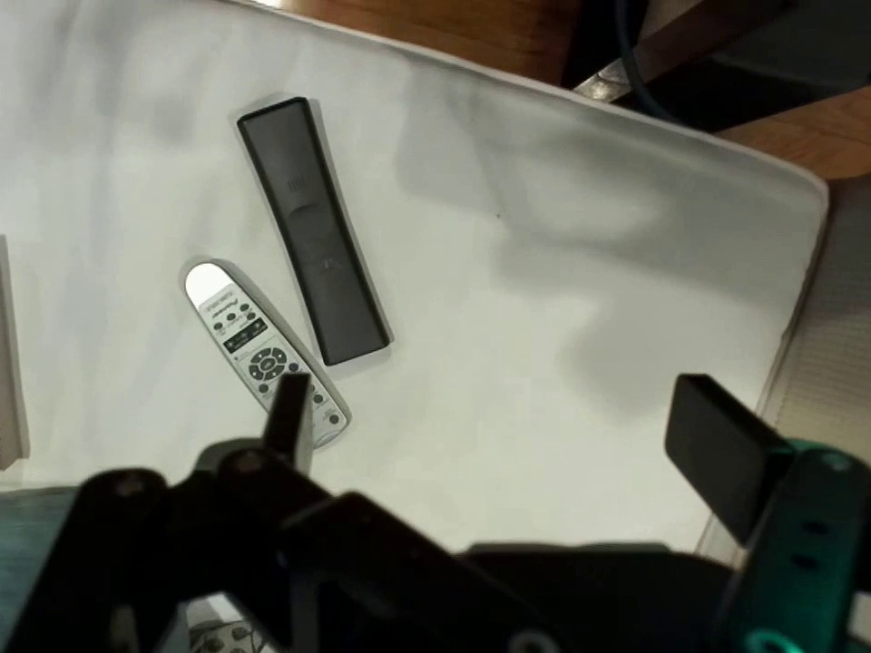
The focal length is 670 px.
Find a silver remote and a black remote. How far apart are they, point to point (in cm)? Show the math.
Silver remote: at (261, 347), depth ≈ 50.7 cm
Black remote: at (278, 128), depth ≈ 46.9 cm
Offset in the image plane ≈ 15.7 cm
Depth offset = 50.7 − 46.9 = 3.8 cm
Total distance = √(offset in the image plane² + depth offset²) = √(15.7² + 3.8²) = 16.2 cm
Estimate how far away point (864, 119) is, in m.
1.169
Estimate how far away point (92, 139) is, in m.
0.486
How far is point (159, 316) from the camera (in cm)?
50.6
